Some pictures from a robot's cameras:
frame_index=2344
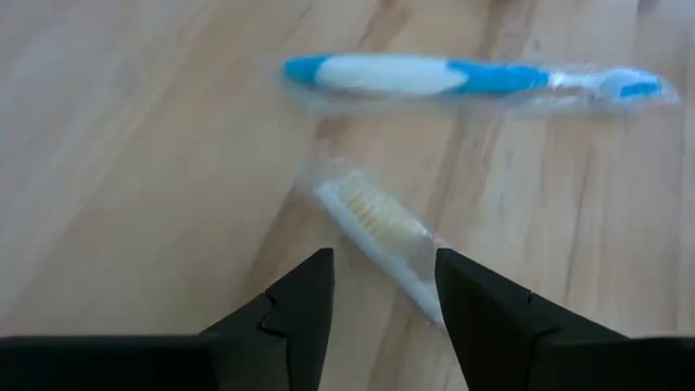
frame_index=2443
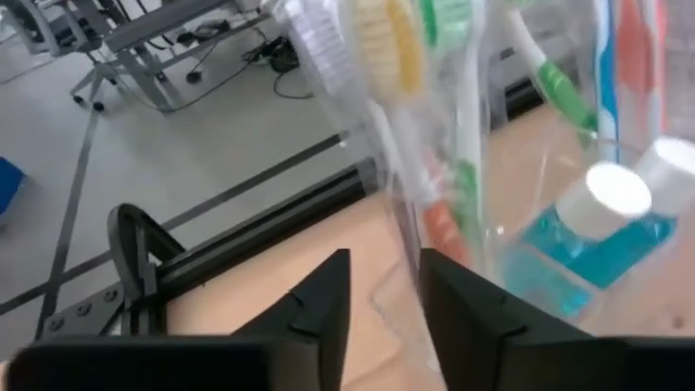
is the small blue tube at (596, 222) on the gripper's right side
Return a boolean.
true

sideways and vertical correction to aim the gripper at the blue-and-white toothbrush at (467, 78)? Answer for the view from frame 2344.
3.4 centimetres to the right, then 5.3 centimetres up

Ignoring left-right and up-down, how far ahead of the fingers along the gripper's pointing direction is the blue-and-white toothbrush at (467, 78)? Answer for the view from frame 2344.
around 4.3 centimetres

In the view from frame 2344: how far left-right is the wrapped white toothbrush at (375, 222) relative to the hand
0.2 centimetres to the left

